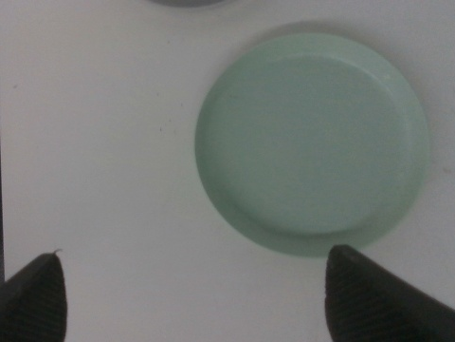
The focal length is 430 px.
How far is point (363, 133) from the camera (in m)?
0.364
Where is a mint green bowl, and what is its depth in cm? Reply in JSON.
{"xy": [313, 142], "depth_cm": 37.0}
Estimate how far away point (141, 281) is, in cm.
37.1
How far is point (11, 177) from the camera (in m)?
0.408
